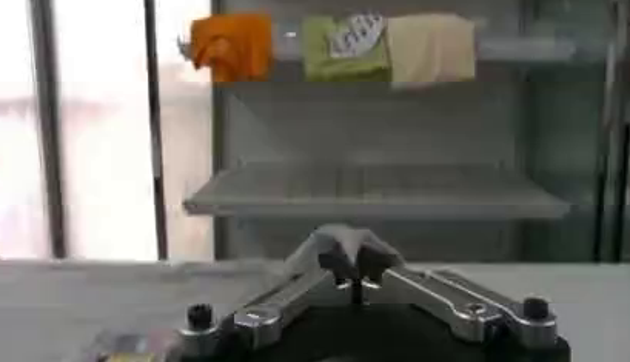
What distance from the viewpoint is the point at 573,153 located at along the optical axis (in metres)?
1.174

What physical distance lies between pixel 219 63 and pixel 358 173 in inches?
20.29

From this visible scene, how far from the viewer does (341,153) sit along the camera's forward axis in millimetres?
1574

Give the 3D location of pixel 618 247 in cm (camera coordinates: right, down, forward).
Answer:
(64.5, 14.0, 105.7)

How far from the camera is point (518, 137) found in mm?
1497

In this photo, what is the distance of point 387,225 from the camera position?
1558mm

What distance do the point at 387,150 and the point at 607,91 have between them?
0.675m

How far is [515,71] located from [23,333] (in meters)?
1.375

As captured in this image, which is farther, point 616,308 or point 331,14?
point 331,14

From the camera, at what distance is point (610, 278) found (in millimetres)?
605

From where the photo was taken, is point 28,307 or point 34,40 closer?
point 28,307

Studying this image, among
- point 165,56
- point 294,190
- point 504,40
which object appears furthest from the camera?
point 165,56

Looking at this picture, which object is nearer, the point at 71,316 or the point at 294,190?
the point at 71,316

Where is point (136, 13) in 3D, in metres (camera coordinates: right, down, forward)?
(-0.626, -0.590, 1.786)

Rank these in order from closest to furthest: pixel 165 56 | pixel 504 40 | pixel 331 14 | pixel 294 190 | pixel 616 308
1. pixel 616 308
2. pixel 504 40
3. pixel 294 190
4. pixel 331 14
5. pixel 165 56

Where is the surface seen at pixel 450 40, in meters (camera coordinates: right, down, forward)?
(0.303, -0.313, 1.110)

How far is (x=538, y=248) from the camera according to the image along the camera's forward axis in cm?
141.1

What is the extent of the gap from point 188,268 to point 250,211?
1.825 feet

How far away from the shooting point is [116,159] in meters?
1.905

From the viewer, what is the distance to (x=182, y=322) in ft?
1.713

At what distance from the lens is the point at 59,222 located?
77.71 inches

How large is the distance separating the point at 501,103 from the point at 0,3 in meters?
1.796
